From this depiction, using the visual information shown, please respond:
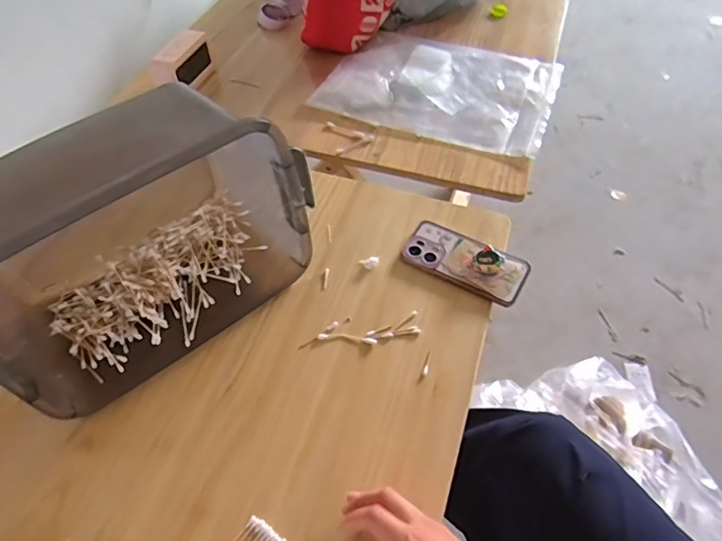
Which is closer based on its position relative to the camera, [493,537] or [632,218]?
[493,537]

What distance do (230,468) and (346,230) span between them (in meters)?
0.361

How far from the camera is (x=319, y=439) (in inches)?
21.81

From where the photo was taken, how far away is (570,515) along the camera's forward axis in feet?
1.580

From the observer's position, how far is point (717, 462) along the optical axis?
1.104 m

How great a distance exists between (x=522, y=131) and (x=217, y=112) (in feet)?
1.750

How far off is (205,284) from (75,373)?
18.7 centimetres

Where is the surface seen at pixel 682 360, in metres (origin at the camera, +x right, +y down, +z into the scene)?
(0.748, 0.210, 1.215)

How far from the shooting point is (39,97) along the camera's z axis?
0.848 m

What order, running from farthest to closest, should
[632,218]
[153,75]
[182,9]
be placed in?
[632,218] → [182,9] → [153,75]

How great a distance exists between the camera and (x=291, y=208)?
0.603 meters

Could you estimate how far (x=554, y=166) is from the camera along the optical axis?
62.52 inches

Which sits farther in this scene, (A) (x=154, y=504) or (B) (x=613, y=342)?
(B) (x=613, y=342)

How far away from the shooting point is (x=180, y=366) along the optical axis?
606 millimetres

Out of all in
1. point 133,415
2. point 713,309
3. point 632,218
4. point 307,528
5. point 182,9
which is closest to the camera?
point 307,528

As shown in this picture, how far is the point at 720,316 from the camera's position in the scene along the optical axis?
129.9 centimetres

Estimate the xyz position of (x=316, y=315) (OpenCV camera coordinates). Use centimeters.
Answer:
(-5.9, 5.9, 65.5)

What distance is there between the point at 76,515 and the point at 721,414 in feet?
4.158

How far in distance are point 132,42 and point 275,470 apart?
0.956 meters

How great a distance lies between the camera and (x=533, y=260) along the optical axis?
4.516 ft

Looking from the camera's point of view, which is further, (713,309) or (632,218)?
(632,218)

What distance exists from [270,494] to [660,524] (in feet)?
1.224

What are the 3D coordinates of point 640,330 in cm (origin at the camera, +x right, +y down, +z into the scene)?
(68.3, 14.8, 127.3)
